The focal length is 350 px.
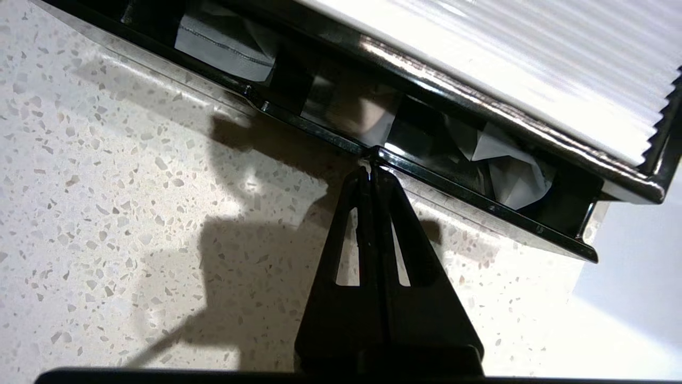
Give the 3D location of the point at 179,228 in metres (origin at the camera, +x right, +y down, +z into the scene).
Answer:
(-0.077, 0.016, 0.168)

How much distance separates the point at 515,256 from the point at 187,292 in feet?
0.540

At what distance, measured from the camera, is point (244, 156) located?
6.69 inches

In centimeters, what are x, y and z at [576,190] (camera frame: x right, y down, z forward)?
(8.4, -0.2, 12.2)

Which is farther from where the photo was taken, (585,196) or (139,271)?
(139,271)

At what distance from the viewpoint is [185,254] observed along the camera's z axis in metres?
0.168

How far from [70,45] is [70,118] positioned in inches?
1.39

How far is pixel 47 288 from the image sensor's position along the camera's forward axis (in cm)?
16.4

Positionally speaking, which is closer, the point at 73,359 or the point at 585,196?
the point at 585,196

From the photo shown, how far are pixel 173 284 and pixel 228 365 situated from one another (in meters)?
0.047

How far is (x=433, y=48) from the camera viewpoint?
0.107 metres

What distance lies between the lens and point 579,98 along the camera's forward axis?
0.366 feet

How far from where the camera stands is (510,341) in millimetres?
175

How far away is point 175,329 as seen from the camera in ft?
0.546

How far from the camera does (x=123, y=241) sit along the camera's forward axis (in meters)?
0.166

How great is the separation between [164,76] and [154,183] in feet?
0.171

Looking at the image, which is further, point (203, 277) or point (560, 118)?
point (203, 277)

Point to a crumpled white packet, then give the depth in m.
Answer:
[511,170], 0.134 m
